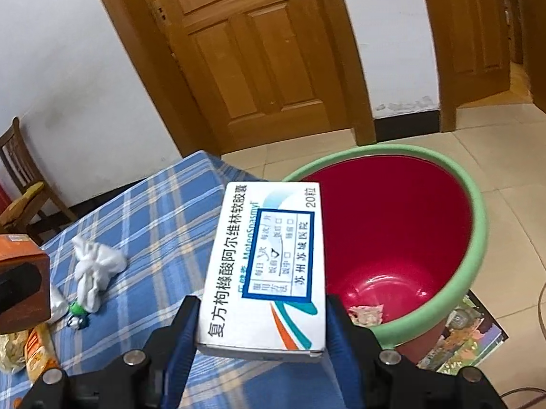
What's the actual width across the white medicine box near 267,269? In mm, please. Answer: 48
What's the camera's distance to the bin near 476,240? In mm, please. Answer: 186
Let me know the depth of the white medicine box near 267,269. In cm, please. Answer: 11.8
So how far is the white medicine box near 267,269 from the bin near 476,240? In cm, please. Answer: 18.3
